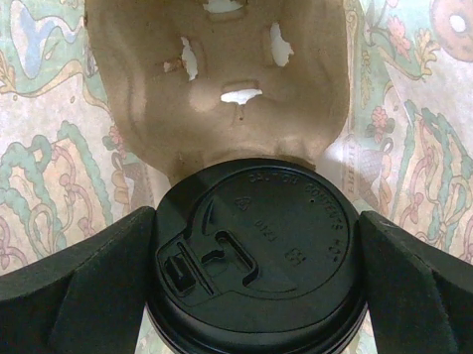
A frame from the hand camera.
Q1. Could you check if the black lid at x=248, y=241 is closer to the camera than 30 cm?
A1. Yep

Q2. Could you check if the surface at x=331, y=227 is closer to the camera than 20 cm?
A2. Yep

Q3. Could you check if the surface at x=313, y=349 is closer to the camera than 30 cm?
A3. Yep

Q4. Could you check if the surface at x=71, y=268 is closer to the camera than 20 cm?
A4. Yep

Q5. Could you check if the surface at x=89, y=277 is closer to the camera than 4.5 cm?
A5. Nope

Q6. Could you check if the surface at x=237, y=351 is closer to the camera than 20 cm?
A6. Yep

